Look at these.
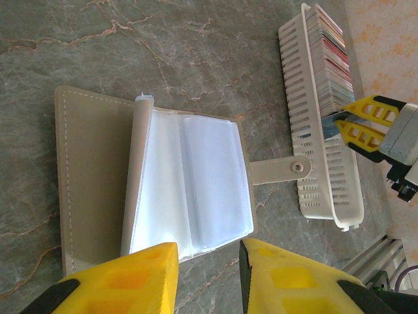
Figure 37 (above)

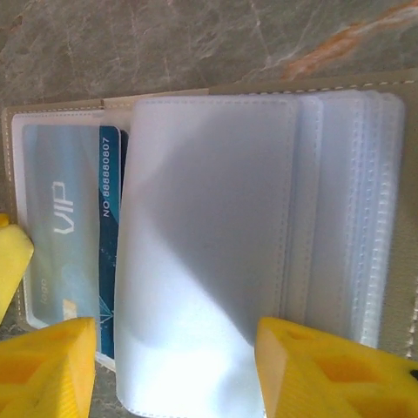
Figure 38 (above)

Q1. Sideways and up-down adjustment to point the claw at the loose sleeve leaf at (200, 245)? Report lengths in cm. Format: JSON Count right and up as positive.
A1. {"right_cm": 0.6, "up_cm": 2.3}

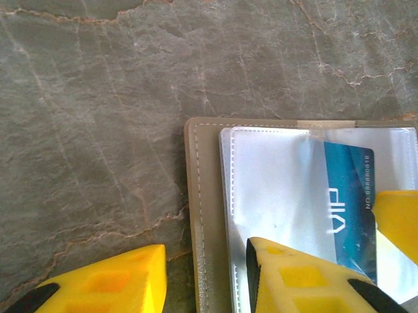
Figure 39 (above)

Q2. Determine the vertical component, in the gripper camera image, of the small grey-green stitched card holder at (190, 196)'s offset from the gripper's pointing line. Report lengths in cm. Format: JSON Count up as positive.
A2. {"up_cm": 1.5}

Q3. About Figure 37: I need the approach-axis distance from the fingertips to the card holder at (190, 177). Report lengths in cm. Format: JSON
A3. {"result_cm": 8.5}

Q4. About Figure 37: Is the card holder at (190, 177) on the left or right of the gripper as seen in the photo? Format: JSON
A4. {"result": "left"}

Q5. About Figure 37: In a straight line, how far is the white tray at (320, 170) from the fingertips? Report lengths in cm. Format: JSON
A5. {"result_cm": 21.3}

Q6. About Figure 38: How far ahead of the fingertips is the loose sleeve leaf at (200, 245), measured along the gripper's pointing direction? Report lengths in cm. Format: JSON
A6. {"result_cm": 1.0}

